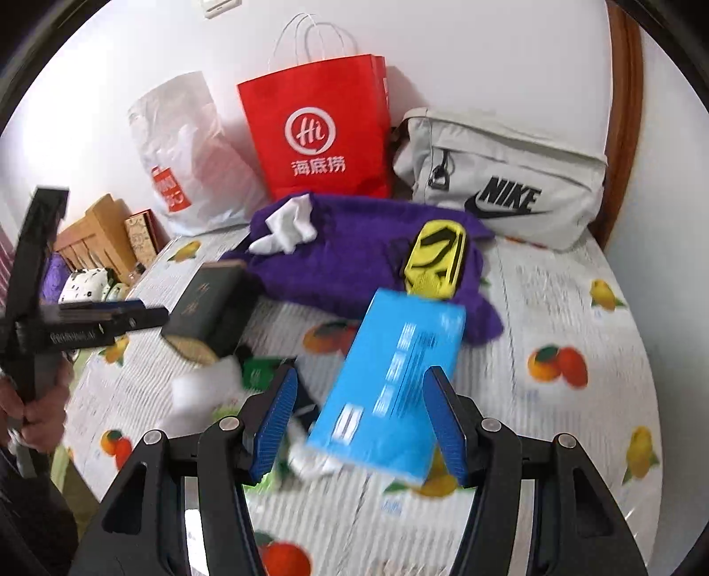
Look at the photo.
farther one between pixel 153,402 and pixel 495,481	Pixel 153,402
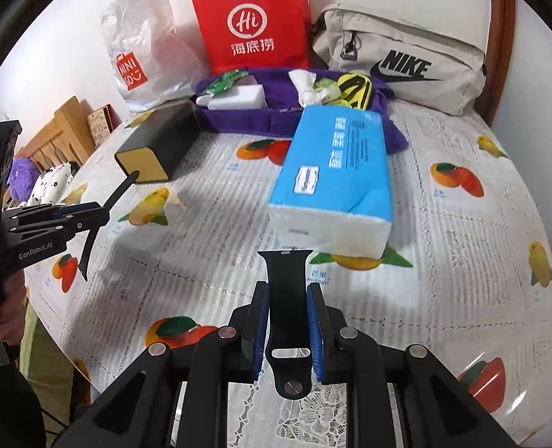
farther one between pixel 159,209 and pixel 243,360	Pixel 159,209
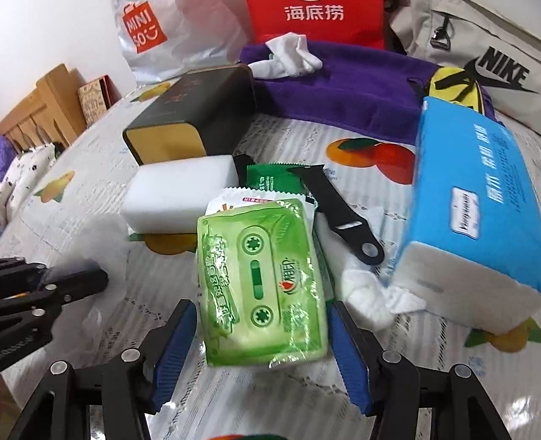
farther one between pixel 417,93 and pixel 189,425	Pixel 417,93
